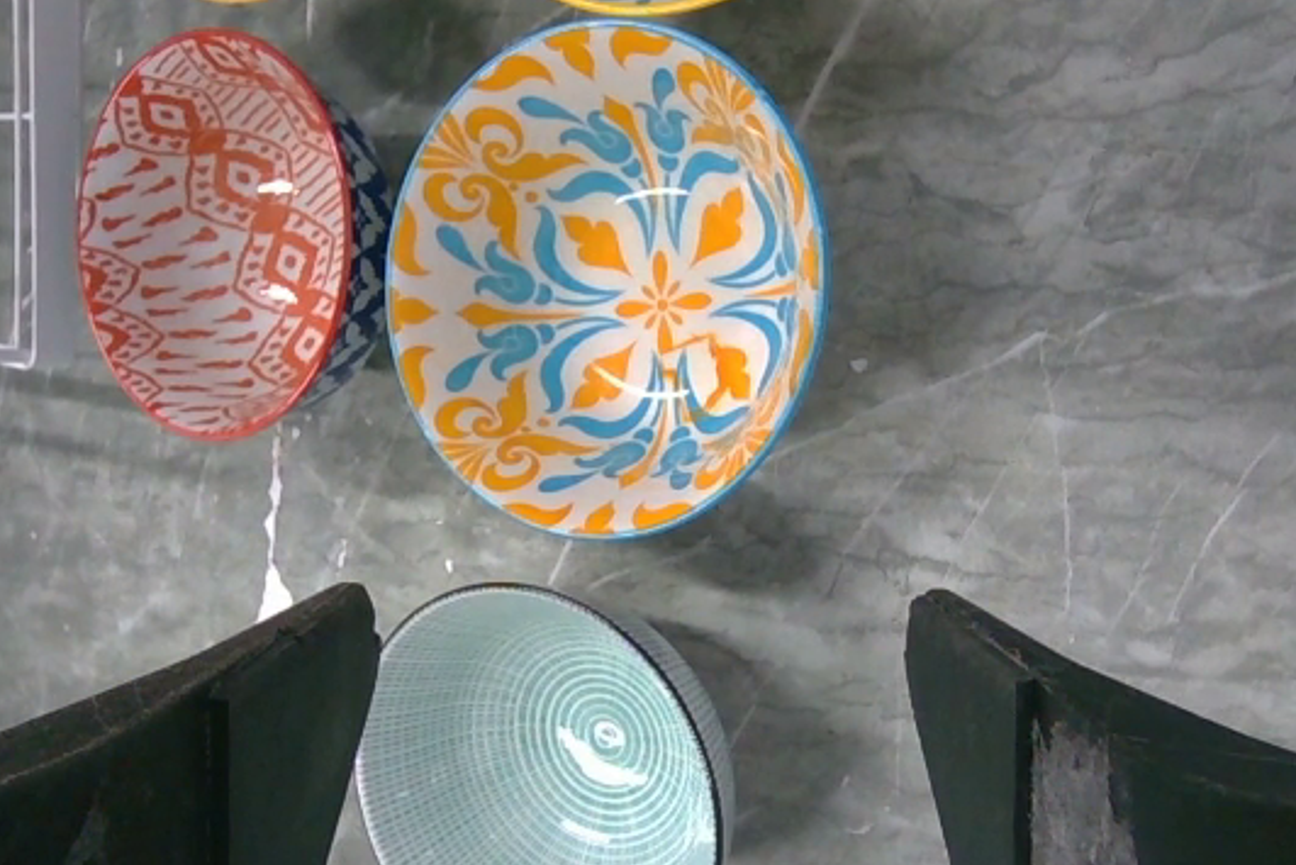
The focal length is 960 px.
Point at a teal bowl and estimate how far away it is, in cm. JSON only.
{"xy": [546, 773], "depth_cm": 29.4}
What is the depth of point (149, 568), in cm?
39.4
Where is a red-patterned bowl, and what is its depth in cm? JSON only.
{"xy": [232, 191], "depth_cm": 32.2}
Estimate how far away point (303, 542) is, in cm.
35.2
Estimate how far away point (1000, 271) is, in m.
0.237
